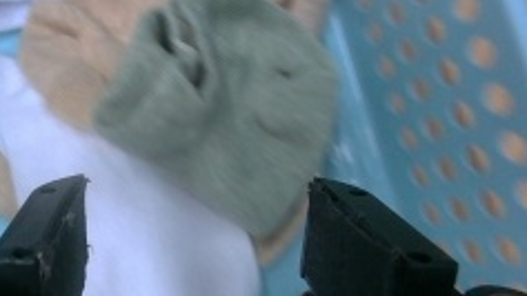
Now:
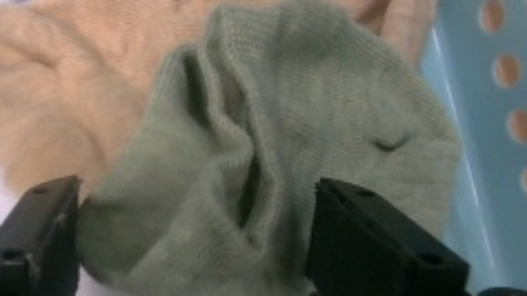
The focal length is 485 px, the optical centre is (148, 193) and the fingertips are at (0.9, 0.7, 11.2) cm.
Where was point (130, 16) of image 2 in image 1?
[127, 3]
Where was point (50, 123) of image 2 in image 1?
[75, 69]
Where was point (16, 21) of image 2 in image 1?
[52, 6]
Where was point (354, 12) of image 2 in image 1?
out of view
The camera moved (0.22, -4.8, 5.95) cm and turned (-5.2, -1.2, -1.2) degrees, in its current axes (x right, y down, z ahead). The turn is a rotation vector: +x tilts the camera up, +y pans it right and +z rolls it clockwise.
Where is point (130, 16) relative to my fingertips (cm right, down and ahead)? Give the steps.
In image 1: (127, 3)
Lens distortion: small
Corrected for the turn = (127, 3) rotated by (5.2, 1.2, 1.2) degrees = (141, -50)
Parallax in y = -50 - 16 = -66 px
Pixels from centre = -50 - 193 = -243 px
Depth = (focal length · move down - pixels from centre · move ahead) / parallax = (485 · (-4.8) - (-243) · 5.95) / (-66) = (-2328 - (-1445.85)) / (-66) = -882.15 / (-66) = 13.4 cm
Right of the camera = (x - centre x) · depth / focal length = (130 - 148) · 13.4 / 485 = -0.5 cm
Down from the camera = (y - centre y) · depth / focal length = (16 - 193) · 13.4 / 485 = -4.9 cm
From the fingertips = (right, down, depth) - fingertips = (-0.5, -4.9, 13.4) - (0.9, 0.7, 11.2) = (-1.4, -5.6, 2.2) cm
Between the fingers? no
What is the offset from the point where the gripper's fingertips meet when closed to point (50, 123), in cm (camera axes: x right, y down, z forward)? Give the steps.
In image 1: (75, 69)
Lens distortion: small
Corrected for the turn = (75, 69) rotated by (5.2, 1.2, 1.2) degrees = (87, 20)
Parallax in y = 20 - 123 = -103 px
Pixels from centre = 20 - 193 = -173 px
Depth = (focal length · move down - pixels from centre · move ahead) / parallax = (485 · (-4.8) - (-173) · 5.95) / (-103) = (-2328 - (-1029.35)) / (-103) = -1298.65 / (-103) = 12.6 cm
Right of the camera = (x - centre x) · depth / focal length = (50 - 148) · 12.6 / 485 = -2.5 cm
Down from the camera = (y - centre y) · depth / focal length = (123 - 193) · 12.6 / 485 = -1.8 cm
From the fingertips = (right, down, depth) - fingertips = (-2.5, -1.8, 12.6) - (0.9, 0.7, 11.2) = (-3.4, -2.5, 1.4) cm
Between the fingers? no
